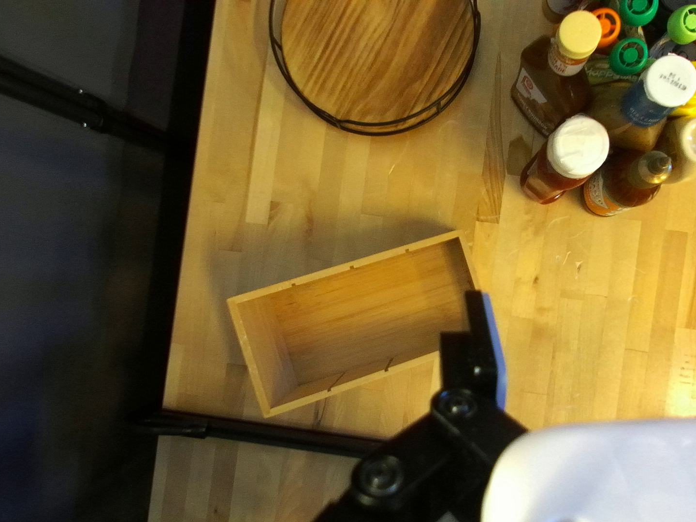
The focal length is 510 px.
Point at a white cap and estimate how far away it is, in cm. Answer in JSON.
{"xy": [578, 140], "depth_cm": 46.5}
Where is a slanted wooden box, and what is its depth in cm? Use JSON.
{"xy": [337, 326], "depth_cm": 61.4}
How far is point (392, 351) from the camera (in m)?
0.61
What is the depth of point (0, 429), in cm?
57.1
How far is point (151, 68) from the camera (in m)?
0.77
